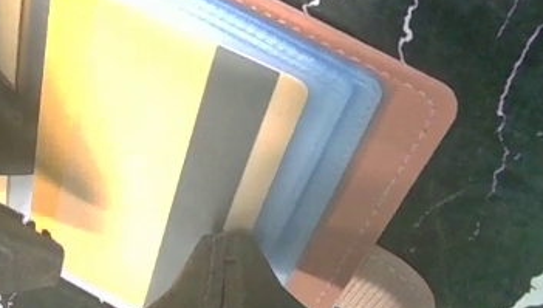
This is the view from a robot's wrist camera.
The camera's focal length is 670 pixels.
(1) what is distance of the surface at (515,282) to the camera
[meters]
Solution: 0.137 meters
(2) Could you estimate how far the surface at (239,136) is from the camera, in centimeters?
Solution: 13.8 centimeters
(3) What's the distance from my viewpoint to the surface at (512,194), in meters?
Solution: 0.128 meters
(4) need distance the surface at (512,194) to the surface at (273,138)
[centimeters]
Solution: 4.7 centimeters
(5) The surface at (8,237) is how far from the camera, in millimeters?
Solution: 128 millimeters
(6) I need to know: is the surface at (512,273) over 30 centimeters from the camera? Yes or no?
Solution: no
